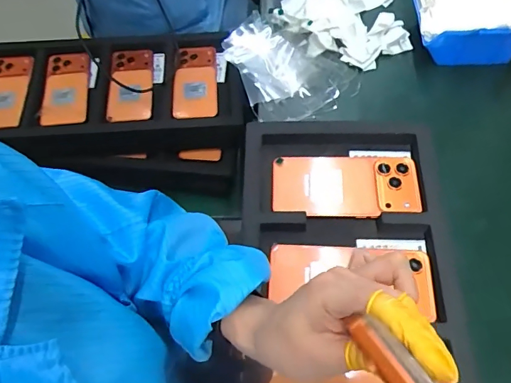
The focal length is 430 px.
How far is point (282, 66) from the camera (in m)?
0.583
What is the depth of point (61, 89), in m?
0.736
